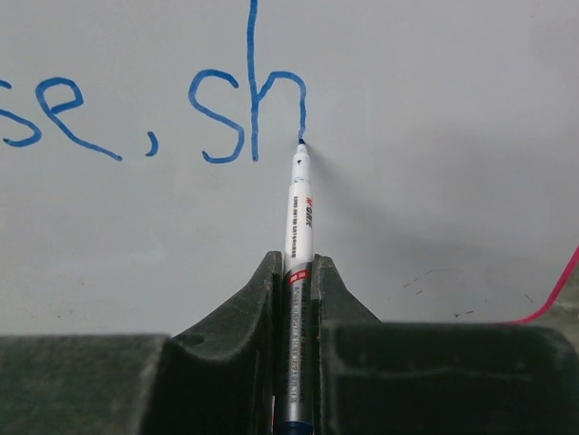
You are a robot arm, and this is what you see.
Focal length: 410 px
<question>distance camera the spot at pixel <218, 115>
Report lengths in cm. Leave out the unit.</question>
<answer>18.4</answer>
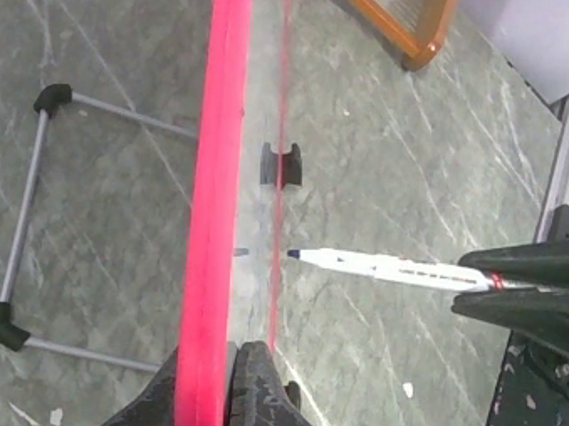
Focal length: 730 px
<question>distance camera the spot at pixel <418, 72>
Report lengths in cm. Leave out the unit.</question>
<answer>65.4</answer>
